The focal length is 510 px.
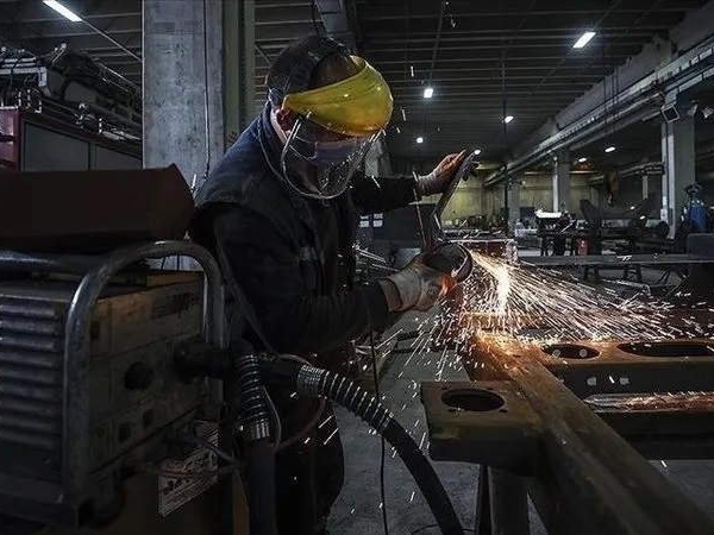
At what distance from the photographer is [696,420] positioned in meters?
1.41

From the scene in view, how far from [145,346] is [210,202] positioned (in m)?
0.56

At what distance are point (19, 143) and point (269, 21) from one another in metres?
3.54

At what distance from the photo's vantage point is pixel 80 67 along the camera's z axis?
18.8 feet

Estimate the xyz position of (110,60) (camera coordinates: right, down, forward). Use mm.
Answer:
(-4206, -3548, 8877)

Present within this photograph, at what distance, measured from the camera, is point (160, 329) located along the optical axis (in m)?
1.03

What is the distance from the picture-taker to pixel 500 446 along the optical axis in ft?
3.00

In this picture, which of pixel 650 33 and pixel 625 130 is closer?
pixel 650 33

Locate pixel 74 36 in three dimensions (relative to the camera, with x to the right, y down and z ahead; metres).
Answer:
(-4.35, -3.57, 8.05)

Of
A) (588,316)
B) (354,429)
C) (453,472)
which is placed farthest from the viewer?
(354,429)

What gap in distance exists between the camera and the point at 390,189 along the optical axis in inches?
94.0

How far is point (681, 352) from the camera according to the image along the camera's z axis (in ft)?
5.54

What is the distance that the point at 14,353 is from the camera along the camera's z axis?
0.88 m

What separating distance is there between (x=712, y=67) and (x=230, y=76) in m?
7.60

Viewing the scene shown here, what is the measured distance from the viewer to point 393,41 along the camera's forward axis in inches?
315

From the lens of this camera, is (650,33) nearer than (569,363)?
No

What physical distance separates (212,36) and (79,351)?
314 cm

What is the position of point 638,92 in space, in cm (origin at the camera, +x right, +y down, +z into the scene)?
(524, -326, 927)

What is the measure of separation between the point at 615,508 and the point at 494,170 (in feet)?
78.1

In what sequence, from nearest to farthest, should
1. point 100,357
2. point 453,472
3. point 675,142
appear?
1. point 100,357
2. point 453,472
3. point 675,142

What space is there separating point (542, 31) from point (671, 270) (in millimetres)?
4353

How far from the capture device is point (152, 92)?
11.1 feet

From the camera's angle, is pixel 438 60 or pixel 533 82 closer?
pixel 438 60
